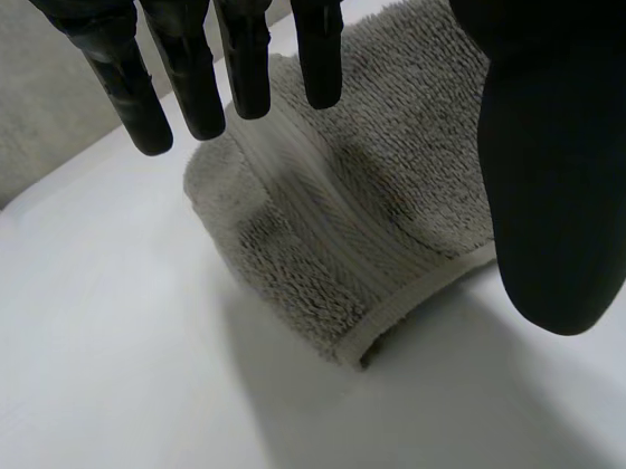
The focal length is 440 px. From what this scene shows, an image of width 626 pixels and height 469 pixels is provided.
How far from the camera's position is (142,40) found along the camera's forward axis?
657 millimetres

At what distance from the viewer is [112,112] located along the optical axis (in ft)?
2.26

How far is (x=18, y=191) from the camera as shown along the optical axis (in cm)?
68.7

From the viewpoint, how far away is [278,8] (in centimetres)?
71.2

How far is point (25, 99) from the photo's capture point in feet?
2.10

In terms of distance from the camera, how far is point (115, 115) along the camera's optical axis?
0.69 metres

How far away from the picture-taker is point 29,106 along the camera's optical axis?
0.65m

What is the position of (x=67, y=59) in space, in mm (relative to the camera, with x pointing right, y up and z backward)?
(-351, 251, -639)

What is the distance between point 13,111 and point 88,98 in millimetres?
100

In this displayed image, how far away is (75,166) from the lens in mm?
647

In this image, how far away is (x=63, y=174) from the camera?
645 millimetres

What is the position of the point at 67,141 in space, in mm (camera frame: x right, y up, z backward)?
(-377, 143, -684)

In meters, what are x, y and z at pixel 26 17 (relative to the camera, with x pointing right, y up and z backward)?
(-0.385, 0.293, -0.603)
